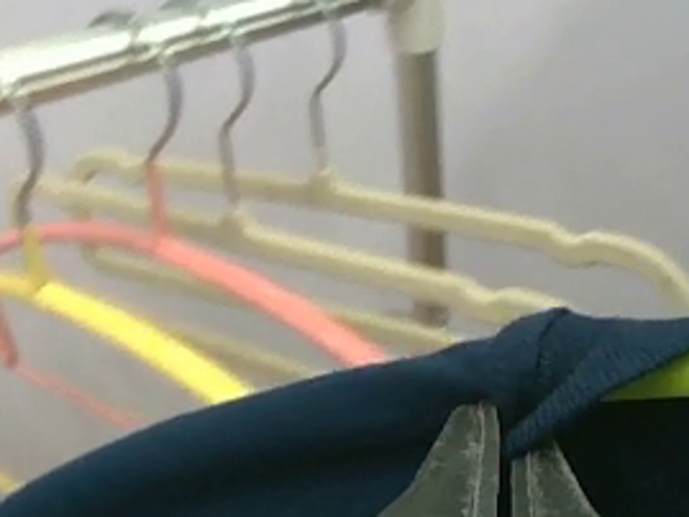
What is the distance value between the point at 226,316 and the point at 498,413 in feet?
1.763

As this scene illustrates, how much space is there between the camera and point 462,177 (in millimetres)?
674

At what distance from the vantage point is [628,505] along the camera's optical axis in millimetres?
151

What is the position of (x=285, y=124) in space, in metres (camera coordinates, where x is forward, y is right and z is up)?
(0.636, -0.034, 0.082)

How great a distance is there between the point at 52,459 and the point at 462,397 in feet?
1.912

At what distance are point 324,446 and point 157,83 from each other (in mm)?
490

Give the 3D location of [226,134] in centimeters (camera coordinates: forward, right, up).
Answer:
(62.7, -6.8, 7.4)

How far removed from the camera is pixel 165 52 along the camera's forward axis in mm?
370

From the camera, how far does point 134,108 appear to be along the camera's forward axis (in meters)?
0.610

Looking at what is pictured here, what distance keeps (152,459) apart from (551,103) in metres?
0.560

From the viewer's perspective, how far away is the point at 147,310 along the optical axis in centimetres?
65.1

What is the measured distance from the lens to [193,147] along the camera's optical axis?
0.628 metres

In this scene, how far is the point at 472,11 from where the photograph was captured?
63.5 cm

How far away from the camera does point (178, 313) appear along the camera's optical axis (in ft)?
2.158

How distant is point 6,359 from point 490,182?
1.062ft

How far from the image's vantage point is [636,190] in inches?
27.83

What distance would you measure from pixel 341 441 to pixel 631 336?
4.4 centimetres

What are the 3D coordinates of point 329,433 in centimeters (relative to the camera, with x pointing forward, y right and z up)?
(14.5, -0.2, -2.5)
